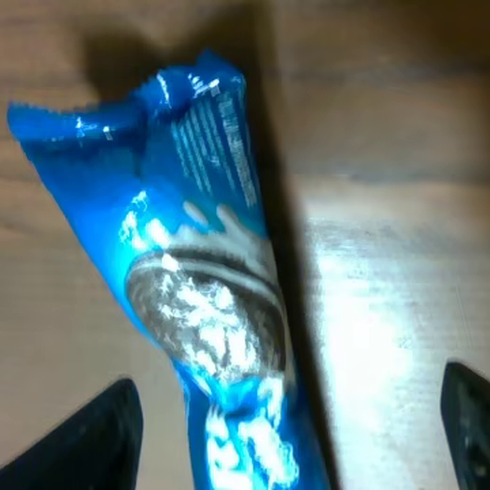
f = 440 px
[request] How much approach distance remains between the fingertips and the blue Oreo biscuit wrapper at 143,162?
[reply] 0.028m
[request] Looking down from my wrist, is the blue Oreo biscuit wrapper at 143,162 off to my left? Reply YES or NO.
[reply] YES
